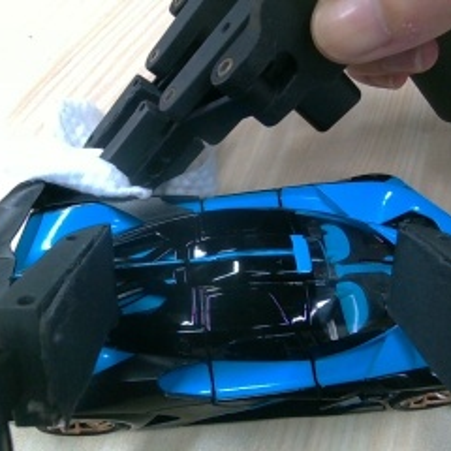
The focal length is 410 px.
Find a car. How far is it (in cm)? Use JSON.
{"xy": [256, 333], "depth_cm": 10.0}
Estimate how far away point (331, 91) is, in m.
0.12
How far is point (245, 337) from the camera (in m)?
0.10
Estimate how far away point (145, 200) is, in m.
0.12
